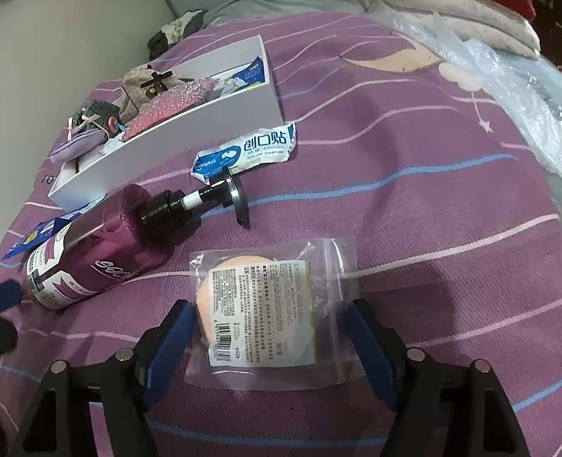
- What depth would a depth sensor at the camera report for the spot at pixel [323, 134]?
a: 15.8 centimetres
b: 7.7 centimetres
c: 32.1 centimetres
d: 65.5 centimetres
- a
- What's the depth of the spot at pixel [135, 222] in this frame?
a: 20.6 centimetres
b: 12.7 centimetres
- b
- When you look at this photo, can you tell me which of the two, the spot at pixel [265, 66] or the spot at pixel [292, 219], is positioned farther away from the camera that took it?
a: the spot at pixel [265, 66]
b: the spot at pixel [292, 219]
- a
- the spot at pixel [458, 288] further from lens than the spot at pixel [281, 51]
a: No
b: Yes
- a
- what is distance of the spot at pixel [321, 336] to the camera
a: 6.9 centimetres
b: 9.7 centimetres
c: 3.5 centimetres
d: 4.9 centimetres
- b
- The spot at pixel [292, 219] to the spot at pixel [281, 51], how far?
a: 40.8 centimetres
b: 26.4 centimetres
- b
